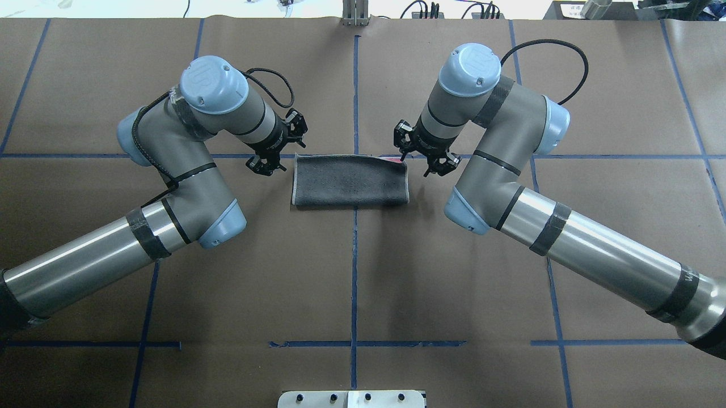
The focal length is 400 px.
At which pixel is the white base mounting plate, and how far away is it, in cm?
(319, 398), 70.6 cm
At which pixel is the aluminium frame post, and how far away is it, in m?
(355, 12), 0.989 m
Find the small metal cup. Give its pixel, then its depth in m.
(592, 9), 1.081 m
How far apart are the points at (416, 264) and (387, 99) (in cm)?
40.5
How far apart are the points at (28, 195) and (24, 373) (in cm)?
36.8
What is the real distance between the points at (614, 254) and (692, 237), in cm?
49.2
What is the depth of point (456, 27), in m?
1.029
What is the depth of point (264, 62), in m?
0.984
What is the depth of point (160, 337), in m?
0.758
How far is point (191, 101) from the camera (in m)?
0.518
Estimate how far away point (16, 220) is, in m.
0.827
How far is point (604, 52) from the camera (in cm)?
100.9
